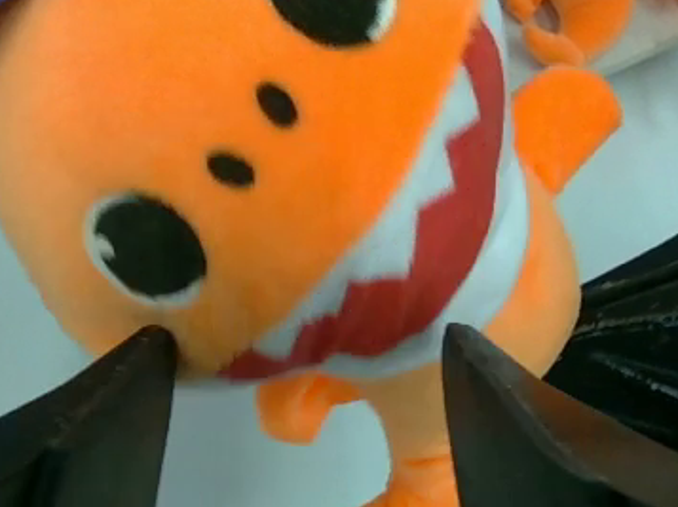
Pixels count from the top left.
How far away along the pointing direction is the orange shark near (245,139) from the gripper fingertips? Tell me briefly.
1.2cm.

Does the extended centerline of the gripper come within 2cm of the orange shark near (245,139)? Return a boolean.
false

